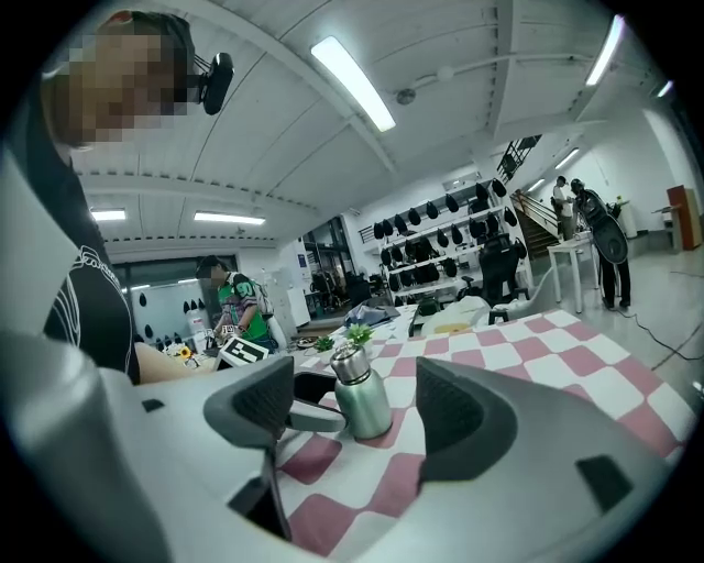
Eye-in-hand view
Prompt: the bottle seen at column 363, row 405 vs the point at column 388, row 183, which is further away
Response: The point at column 388, row 183

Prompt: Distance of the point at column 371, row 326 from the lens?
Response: Roughly 1.21 metres

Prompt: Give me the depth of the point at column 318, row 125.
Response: Roughly 1.50 metres

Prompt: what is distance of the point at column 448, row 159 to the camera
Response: Roughly 2.30 metres

